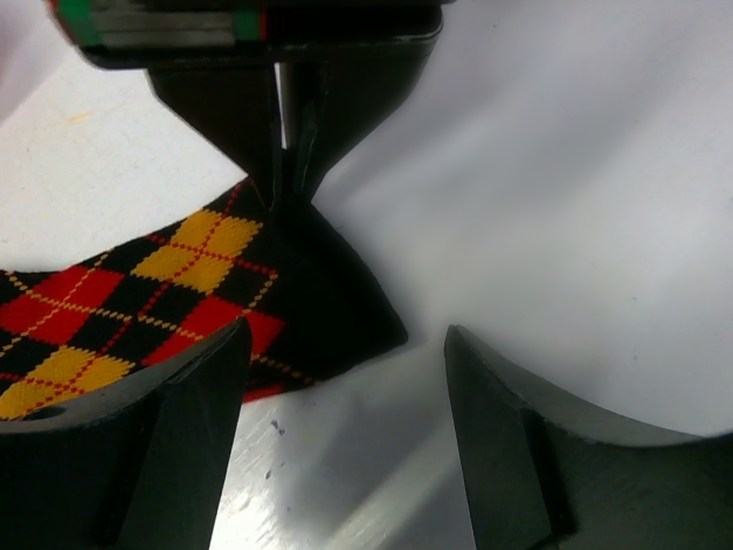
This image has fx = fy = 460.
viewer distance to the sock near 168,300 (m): 0.179
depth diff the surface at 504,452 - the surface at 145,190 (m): -0.121
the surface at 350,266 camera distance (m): 0.165
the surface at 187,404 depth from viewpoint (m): 0.098
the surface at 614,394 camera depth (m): 0.139
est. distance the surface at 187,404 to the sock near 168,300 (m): 0.092
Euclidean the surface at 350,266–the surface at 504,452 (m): 0.092
